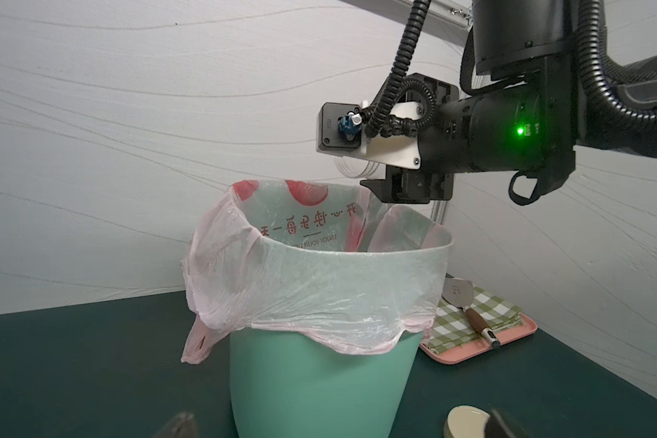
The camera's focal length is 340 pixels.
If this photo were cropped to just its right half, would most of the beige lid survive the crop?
Yes

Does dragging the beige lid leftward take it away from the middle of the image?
No

